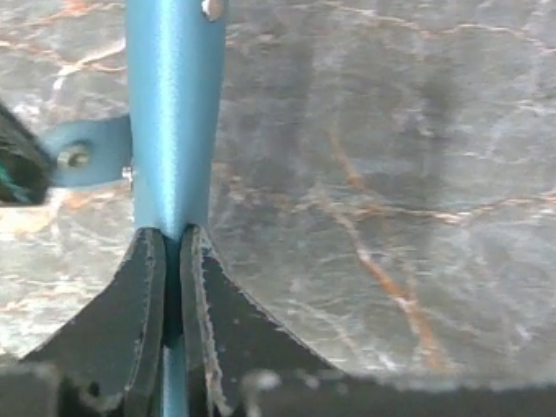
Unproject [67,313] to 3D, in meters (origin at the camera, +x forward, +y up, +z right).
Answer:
(0.254, -0.038, -0.077)

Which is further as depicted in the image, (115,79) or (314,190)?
(115,79)

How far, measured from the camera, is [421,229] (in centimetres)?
21.3

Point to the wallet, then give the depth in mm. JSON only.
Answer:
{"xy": [177, 76], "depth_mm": 140}

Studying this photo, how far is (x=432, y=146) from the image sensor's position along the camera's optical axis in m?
0.215

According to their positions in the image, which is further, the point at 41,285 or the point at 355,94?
the point at 41,285

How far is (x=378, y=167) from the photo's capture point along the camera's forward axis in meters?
0.220

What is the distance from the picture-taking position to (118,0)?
0.263 meters

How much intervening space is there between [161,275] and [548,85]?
0.456 ft

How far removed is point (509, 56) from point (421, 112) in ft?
0.094

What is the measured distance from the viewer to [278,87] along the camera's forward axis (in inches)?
9.23

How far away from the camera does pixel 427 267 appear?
0.211 m

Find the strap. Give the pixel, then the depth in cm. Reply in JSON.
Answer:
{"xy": [92, 154], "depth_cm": 19.2}

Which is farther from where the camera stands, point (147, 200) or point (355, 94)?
point (355, 94)

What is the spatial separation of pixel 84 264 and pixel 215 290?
161 millimetres

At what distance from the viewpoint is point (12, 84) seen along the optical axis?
0.912 feet

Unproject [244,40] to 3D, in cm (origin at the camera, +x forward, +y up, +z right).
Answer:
(24.2, 5.8, -1.2)

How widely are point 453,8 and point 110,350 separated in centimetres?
17.1

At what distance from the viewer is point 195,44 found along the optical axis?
0.140m
